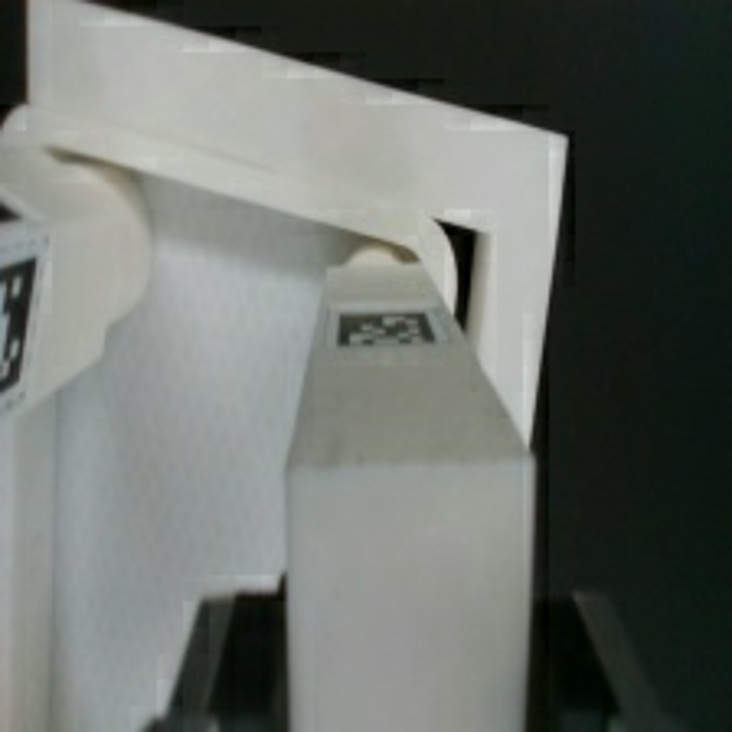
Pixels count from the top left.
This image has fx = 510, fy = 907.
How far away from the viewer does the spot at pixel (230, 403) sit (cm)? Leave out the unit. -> 20.2
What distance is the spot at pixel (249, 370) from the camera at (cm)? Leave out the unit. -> 20.0
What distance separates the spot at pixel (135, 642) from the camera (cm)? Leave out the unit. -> 21.4
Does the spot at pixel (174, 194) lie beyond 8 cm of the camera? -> Yes
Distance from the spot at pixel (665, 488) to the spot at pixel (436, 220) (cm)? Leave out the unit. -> 11.4
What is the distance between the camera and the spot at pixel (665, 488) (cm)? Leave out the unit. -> 20.3
